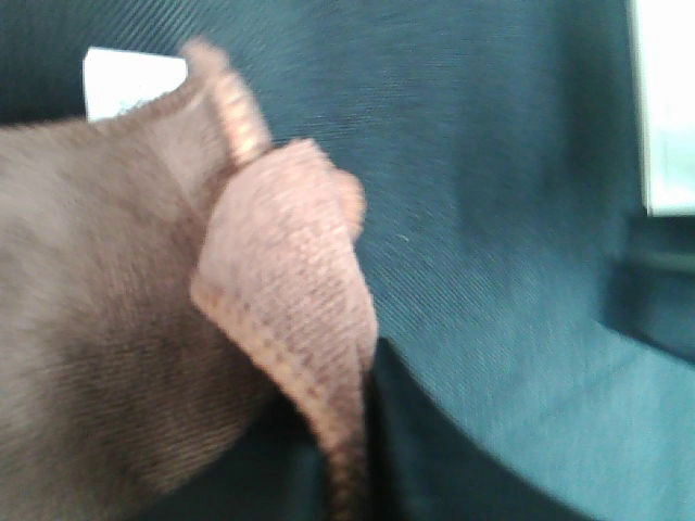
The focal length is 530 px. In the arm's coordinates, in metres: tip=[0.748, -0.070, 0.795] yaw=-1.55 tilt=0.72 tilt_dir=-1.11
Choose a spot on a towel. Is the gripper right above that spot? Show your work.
Towel: pixel (121, 315)
Spot straight below the gripper: (218, 322)
Error right in the image: about -0.033 m
Error up in the image: about 0.009 m
Image right, in the arm's axes = (cos(yaw), sin(yaw)) = (cos(-1.55), sin(-1.55)) = (0.021, -1.000)
Image up, in the arm's axes = (-sin(yaw), cos(yaw)) = (1.000, 0.021)
Move = error right * image right + error up * image up = -0.033 * (0.021, -1.000) + 0.009 * (1.000, 0.021) = (0.008, 0.033) m
New position = tip + move = (0.748, -0.070) + (0.008, 0.033) = (0.756, -0.037) m
Length of the move = sqrt(0.008^2 + 0.033^2) = 0.034 m
Lined up (within 0.02 m)? 0.034 >= 0.02, so no
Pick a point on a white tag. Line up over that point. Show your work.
White tag: pixel (130, 80)
Spot straight below the gripper: (218, 322)
Error right in the image: about -0.026 m
Error up in the image: about 0.071 m
Image right, in the arm's axes = (cos(yaw), sin(yaw)) = (cos(-1.55), sin(-1.55)) = (0.021, -1.000)
Image up, in the arm's axes = (-sin(yaw), cos(yaw)) = (1.000, 0.021)
Move = error right * image right + error up * image up = -0.026 * (0.021, -1.000) + 0.071 * (1.000, 0.021) = (0.070, 0.027) m
New position = tip + move = (0.748, -0.070) + (0.070, 0.027) = (0.818, -0.043) m
Length of the move = sqrt(0.070^2 + 0.027^2) = 0.075 m
Lined up already (within 0.02 m)? 0.075 >= 0.02, so no
